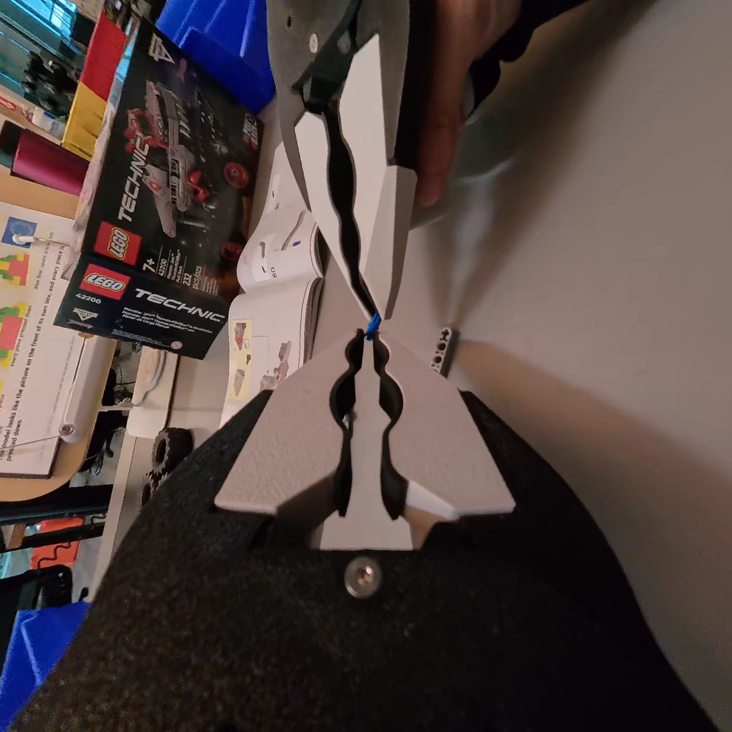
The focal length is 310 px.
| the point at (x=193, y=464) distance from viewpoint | 3 in |
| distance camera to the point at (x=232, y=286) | 14 in |
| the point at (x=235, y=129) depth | 15 in |
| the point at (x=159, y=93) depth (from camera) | 12 in |
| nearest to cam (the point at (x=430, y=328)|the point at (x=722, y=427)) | The point at (x=722, y=427) |
